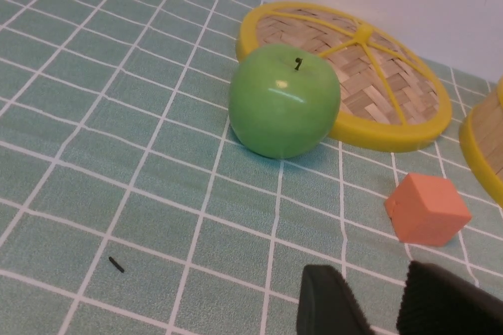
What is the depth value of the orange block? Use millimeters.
About 293 millimeters.
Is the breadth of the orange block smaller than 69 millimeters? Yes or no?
Yes.
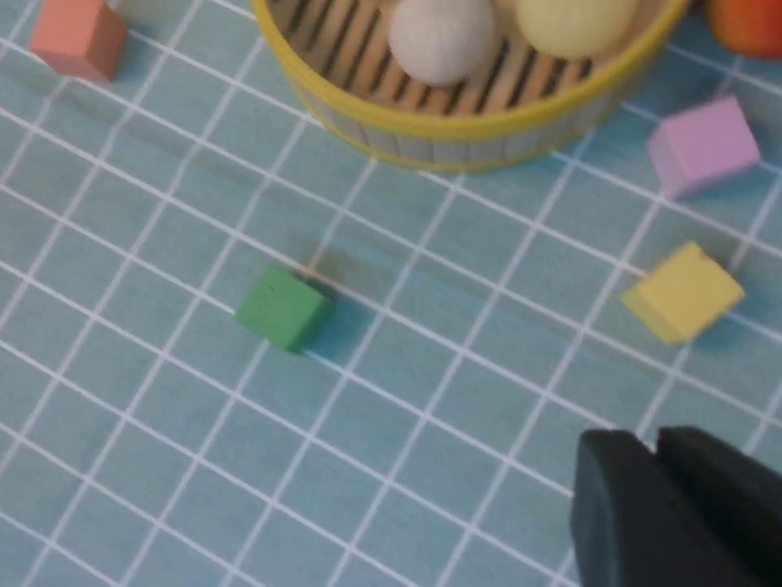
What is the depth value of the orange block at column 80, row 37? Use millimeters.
About 419 millimeters.
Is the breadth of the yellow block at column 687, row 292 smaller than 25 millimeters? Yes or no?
No.
